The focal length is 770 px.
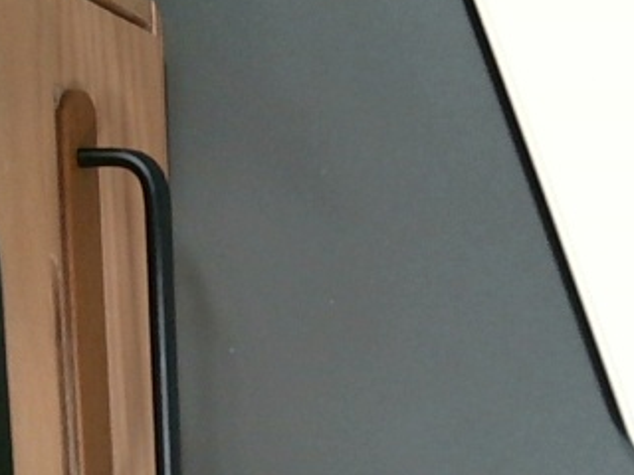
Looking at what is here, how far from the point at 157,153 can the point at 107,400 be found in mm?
136

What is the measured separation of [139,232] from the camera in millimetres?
344

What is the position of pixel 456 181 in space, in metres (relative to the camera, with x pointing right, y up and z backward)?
(0.068, 0.028, -0.387)

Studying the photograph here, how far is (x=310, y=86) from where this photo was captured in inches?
15.32

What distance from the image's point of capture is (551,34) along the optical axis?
0.373 metres

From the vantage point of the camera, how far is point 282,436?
1.346ft

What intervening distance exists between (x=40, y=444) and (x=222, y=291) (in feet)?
0.582

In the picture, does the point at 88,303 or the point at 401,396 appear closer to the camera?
the point at 88,303

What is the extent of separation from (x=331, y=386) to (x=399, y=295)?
60 mm

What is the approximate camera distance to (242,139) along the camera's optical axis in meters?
0.396

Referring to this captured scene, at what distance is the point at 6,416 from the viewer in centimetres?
13.5

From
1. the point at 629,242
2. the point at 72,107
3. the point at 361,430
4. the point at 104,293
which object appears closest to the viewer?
the point at 72,107

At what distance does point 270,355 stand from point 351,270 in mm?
63

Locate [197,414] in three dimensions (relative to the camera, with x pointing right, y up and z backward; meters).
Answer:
(-0.066, -0.098, -0.415)

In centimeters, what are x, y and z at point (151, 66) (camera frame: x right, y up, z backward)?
(-8.3, 8.5, -37.5)

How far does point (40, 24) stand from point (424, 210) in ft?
0.691

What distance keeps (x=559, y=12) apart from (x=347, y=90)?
10.4cm

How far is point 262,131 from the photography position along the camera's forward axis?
0.394m

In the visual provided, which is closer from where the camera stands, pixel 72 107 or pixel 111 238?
pixel 72 107

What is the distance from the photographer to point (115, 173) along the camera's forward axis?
31.1 centimetres

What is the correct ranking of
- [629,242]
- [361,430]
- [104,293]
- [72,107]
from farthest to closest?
[361,430] → [629,242] → [104,293] → [72,107]

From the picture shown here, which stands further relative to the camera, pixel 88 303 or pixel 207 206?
pixel 207 206

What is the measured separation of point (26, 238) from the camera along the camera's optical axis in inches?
9.14
